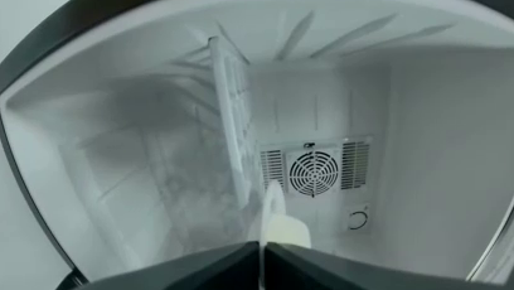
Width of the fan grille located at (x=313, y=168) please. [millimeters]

roughly 83 millimeters

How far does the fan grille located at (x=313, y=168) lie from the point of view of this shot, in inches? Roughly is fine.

roughly 12 inches

